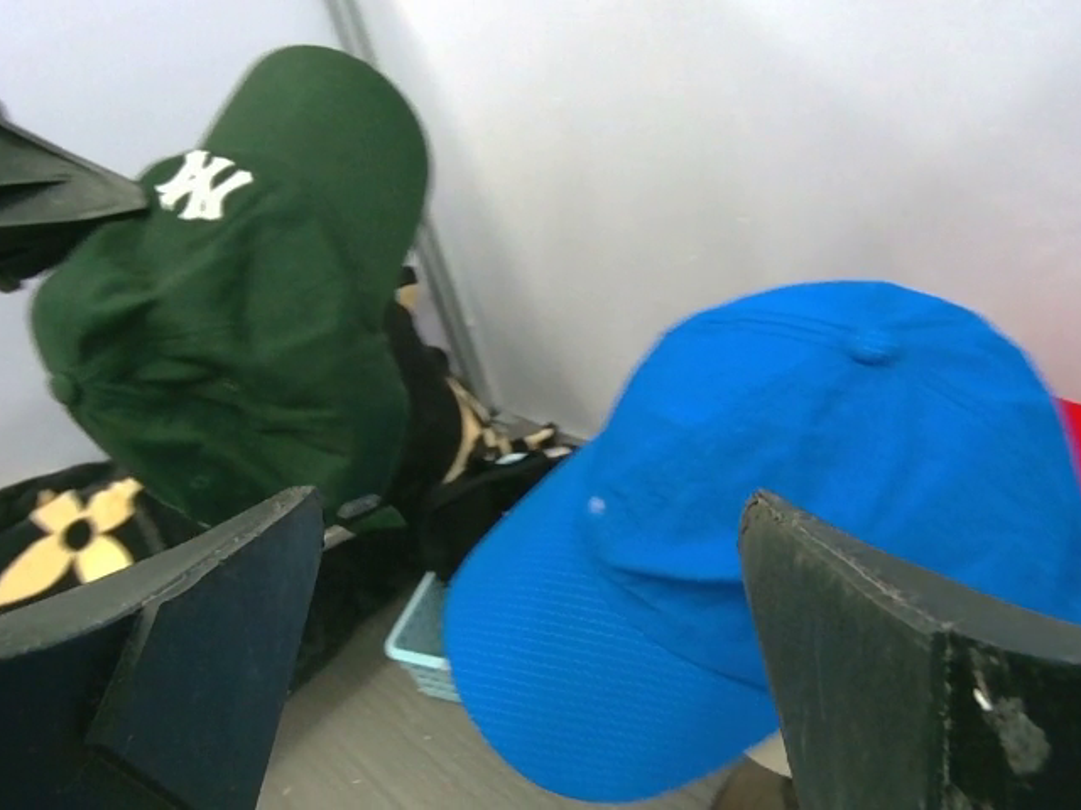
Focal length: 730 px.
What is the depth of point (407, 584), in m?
0.85
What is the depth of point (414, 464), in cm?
80.8
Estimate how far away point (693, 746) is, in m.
0.29
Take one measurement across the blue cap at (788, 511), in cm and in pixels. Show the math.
Physical span: about 26.0 cm
Opposite edges: (445, 644), (1057, 408)
Apparent span = sqrt((1057 - 445)^2 + (644 - 408)^2) = 656 px
